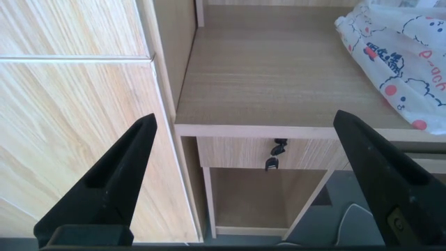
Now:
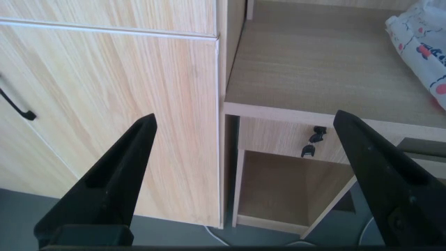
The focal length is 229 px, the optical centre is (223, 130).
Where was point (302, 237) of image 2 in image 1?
[283, 238]
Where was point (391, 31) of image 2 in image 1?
[340, 31]
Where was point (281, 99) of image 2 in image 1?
[236, 114]
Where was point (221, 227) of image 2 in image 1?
[200, 241]
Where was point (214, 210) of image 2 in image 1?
[189, 227]
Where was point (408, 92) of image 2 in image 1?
[363, 92]
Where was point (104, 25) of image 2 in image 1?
[15, 54]
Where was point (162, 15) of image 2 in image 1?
[81, 39]
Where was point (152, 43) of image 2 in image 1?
[79, 70]
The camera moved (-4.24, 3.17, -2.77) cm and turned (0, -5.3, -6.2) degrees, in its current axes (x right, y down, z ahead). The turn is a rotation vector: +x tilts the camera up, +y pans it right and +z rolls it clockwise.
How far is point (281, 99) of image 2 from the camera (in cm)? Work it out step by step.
Match in image 1: (236, 114)
Lens distortion: small
With the camera's turn undone = (236, 114) rotated by (0, 5.3, 6.2) degrees = (259, 117)
Shift in x = 259 - 281 = -22 px
Pixels from centre = 259 - 223 = 36 px
Depth = (focal length * move right - pixels from centre * move ahead) / shift = (229 * (-4.24) - 36 * (-2.77)) / (-22) = (-970.96 - (-99.72)) / (-22) = -871.24 / (-22) = 39.6 cm
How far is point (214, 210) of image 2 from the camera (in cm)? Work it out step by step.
Match in image 1: (189, 227)
Lens distortion: small
With the camera's turn undone = (189, 227) rotated by (0, 5.3, 6.2) degrees = (200, 223)
Shift in x = 200 - 214 = -14 px
Pixels from centre = 200 - 223 = -23 px
Depth = (focal length * move right - pixels from centre * move ahead) / shift = (229 * (-4.24) - (-23) * (-2.77)) / (-14) = (-970.96 - 63.71) / (-14) = -1034.67 / (-14) = 73.9 cm
